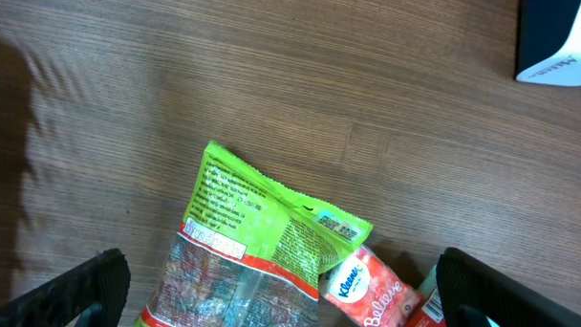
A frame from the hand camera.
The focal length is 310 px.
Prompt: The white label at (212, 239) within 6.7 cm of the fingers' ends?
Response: nope

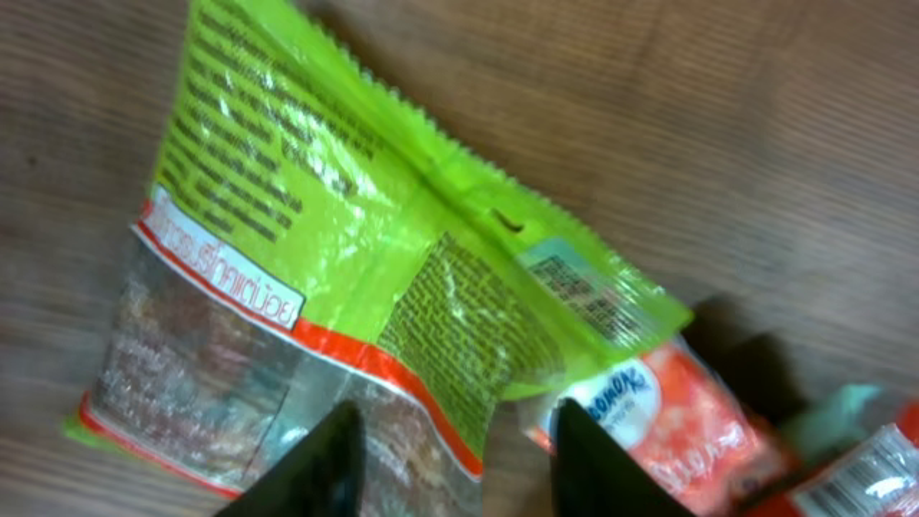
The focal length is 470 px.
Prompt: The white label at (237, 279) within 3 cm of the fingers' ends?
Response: nope

